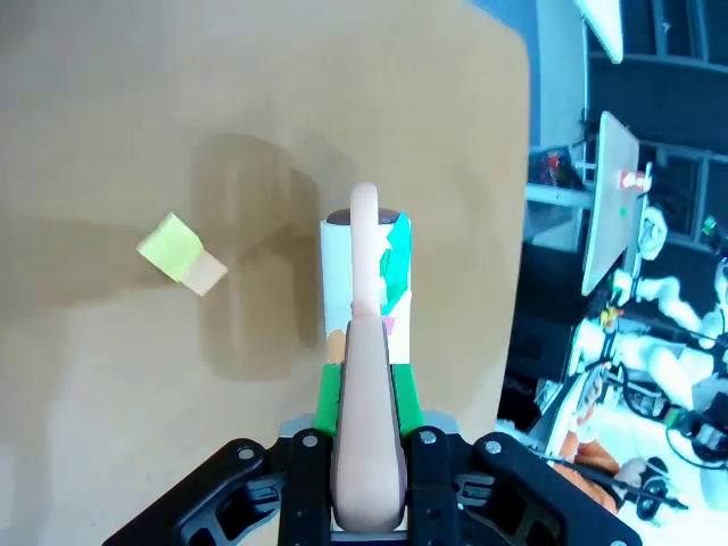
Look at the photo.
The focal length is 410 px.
<question>I'd like the distance from the camera to the spot at pixel (710, 175). Report lengths in feet. No need to be exact. Use a full sentence.</question>
<answer>The spot at pixel (710, 175) appears at a camera distance of 9 feet.</answer>
<question>Seen from the camera, which is farther off, the spot at pixel (542, 295) or the spot at pixel (379, 117)? Use a full sentence.</question>
<answer>Between the spot at pixel (379, 117) and the spot at pixel (542, 295), the one that lies farther from the camera is the spot at pixel (542, 295).</answer>
<question>Please tell me the depth of the spot at pixel (396, 123) as seen from the camera. Report lengths in feet. No need to be exact. Use a full sentence.</question>
<answer>Relative to the camera, the spot at pixel (396, 123) sits at a depth of 1 foot.</answer>
<question>Is the spot at pixel (544, 375) further away from the camera than the spot at pixel (151, 246)? Yes or no?</question>
<answer>yes</answer>
<question>Give me the range from the camera to the spot at pixel (530, 334). Report lengths in feet. No need to be exact. Use a full sentence.</question>
<answer>As far as I can tell, the spot at pixel (530, 334) is 5 feet from the camera.</answer>
